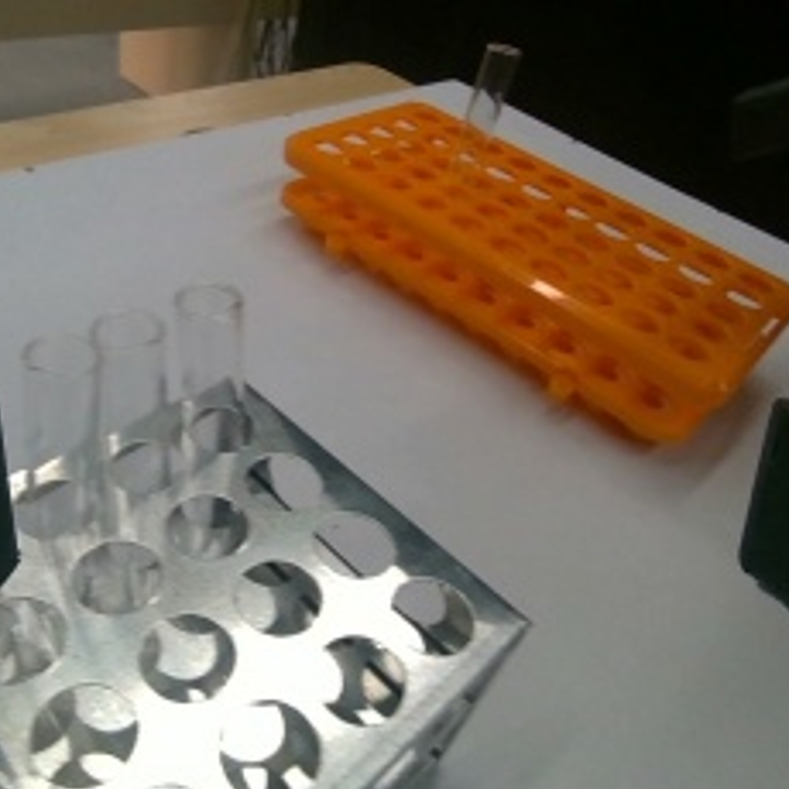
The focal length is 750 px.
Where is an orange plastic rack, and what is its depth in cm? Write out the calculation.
Location: (605, 300)
Edge pixels: (286, 146), (746, 376)
Apparent size = sqrt((746 - 286)^2 + (376 - 146)^2) = 514 px
Physical size ≈ 23.9 cm
Distance = focal length * physical size / apparent size = 750 * 23.9 / 514 = 34.9 cm
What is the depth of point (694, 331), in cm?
32.1
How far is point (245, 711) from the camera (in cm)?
13.9
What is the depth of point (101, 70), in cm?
221.8
